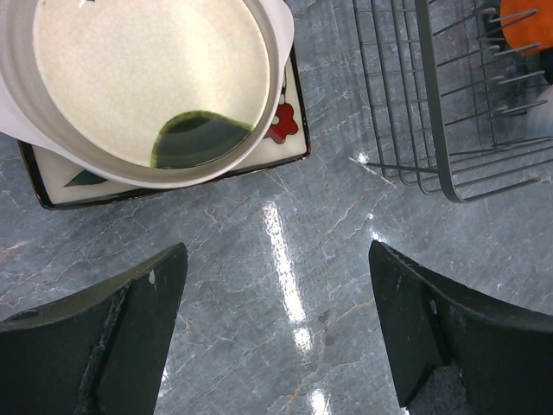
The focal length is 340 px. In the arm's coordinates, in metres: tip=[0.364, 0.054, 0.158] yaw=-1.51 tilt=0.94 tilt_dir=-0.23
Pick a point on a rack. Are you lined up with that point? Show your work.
Rack: at (452, 94)
Spot straight below the gripper: (215, 231)
Error right in the image ≈ 0.280 m
Error up in the image ≈ 0.152 m
Image right, in the arm's axes = (cos(yaw), sin(yaw)) = (cos(-1.51), sin(-1.51)) = (0.061, -0.998)
Image up, in the arm's axes = (-sin(yaw), cos(yaw)) = (0.998, 0.061)
Move = error right * image right + error up * image up = 0.280 * (0.061, -0.998) + 0.152 * (0.998, 0.061) = (0.169, -0.270) m
Goal = tip + move = (0.364, 0.054) + (0.169, -0.270) = (0.533, -0.216) m
Length of the move = sqrt(0.169^2 + (-0.270)^2) = 0.319 m
Lined up (within 0.02 m)? 0.319 >= 0.02, so no
